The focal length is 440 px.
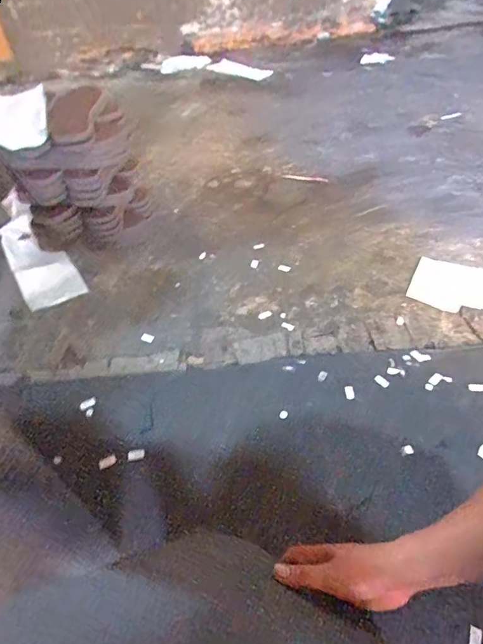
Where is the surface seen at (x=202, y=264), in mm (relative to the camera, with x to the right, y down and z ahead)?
(-89, -130, 1000)

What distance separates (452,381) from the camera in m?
0.713

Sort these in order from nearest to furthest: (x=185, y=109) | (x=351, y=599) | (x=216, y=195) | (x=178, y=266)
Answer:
(x=351, y=599) → (x=178, y=266) → (x=216, y=195) → (x=185, y=109)

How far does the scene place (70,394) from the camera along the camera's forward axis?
756 mm

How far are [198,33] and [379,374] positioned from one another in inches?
80.37

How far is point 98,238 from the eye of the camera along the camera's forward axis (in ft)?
3.263

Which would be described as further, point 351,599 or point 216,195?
point 216,195

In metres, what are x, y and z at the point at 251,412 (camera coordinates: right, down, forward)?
(0.017, 0.148, 0.719)

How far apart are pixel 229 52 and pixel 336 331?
6.360ft

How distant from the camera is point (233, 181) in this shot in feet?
4.151

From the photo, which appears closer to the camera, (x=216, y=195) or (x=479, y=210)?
(x=479, y=210)

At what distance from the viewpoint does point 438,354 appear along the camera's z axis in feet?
2.472

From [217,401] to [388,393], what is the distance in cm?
28.0

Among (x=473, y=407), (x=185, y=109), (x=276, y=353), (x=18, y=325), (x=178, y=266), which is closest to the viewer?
(x=473, y=407)

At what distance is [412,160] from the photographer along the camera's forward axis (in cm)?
118.7

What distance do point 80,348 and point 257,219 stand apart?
1.765 ft

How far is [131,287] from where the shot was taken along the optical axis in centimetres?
94.8

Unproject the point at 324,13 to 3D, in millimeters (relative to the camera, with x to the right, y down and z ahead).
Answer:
(400, -1483, 2135)

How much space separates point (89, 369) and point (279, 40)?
6.410 ft

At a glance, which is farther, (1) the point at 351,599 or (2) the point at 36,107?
(2) the point at 36,107

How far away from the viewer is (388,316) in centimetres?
83.8

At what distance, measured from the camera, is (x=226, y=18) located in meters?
2.161

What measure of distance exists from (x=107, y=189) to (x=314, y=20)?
1.749 m
